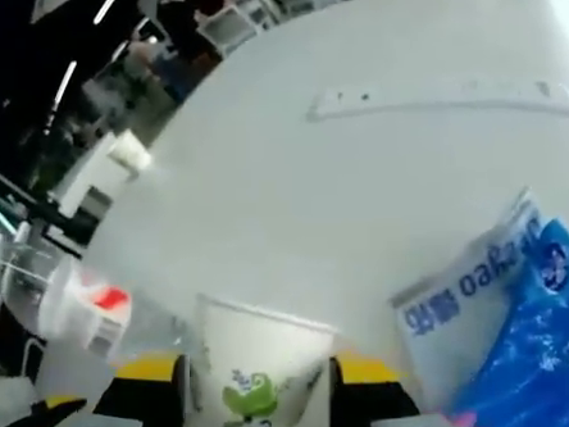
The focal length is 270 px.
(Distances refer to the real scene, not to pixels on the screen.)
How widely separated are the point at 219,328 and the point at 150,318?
0.092m

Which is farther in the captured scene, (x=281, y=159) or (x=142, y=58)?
(x=142, y=58)

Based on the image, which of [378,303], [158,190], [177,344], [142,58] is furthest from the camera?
[142,58]

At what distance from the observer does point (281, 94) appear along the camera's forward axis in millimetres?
364

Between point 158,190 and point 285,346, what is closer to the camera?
point 285,346

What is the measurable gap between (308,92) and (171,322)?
0.304 m

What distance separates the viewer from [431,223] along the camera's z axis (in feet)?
0.501

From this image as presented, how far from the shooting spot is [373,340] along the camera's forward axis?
0.427ft

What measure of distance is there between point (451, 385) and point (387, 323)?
5.2 centimetres

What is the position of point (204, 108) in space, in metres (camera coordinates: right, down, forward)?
(-0.161, -0.223, 0.520)

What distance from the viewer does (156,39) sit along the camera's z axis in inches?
114.06

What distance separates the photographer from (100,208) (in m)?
1.641

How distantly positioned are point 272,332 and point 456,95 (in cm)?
25.2

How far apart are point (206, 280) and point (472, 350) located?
0.202 metres

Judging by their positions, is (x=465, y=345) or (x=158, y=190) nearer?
(x=465, y=345)

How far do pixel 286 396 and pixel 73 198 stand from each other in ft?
6.184

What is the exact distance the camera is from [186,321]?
20.5cm

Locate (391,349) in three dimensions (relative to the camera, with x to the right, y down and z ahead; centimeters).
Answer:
(5.8, 6.9, 12.2)

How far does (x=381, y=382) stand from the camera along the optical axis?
0.259 feet

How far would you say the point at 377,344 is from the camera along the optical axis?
0.128 meters

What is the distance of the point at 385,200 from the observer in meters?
0.180

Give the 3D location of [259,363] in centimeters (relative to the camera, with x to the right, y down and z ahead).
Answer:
(-0.9, 5.7, 9.2)

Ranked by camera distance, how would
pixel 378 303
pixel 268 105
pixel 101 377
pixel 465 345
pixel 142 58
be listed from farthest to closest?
pixel 142 58 > pixel 268 105 > pixel 101 377 > pixel 378 303 > pixel 465 345
